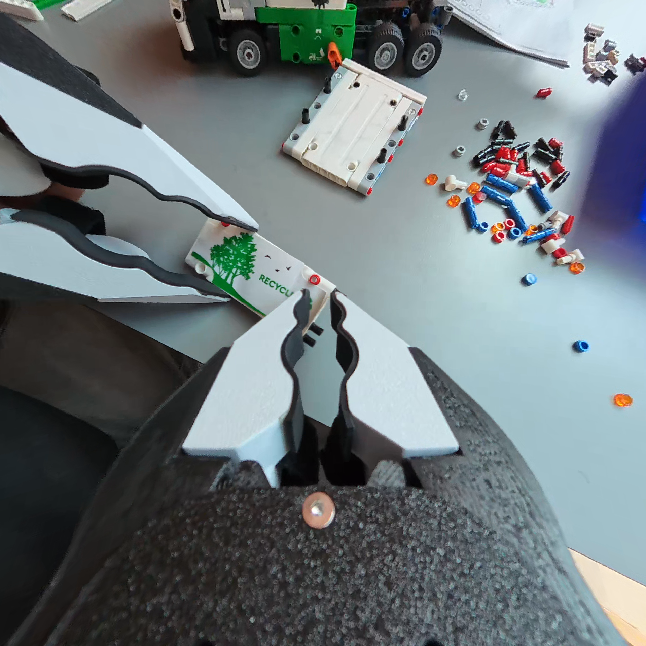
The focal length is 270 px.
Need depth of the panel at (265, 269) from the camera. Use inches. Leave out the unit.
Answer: 6.2
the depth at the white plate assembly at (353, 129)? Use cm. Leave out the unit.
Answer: 20.2
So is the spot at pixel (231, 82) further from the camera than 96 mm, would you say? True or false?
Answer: true
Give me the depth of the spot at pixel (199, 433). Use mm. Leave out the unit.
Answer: 67
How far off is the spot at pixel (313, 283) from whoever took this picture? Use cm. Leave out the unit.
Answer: 15.4
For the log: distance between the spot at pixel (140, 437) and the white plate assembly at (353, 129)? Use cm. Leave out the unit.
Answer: 23.0
